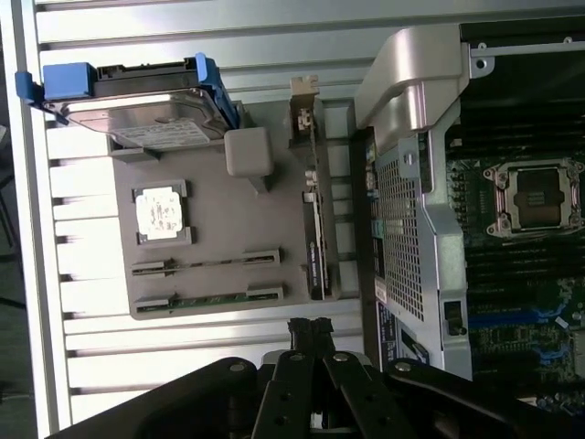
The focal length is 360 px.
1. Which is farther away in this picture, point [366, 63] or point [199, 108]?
point [366, 63]
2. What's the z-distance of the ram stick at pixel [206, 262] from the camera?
about 36.2 cm
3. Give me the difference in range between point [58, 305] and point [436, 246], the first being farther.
about 16.8 cm
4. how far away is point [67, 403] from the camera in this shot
about 37.5 cm
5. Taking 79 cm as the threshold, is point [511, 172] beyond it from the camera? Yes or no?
no
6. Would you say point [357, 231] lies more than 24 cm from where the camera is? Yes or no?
yes
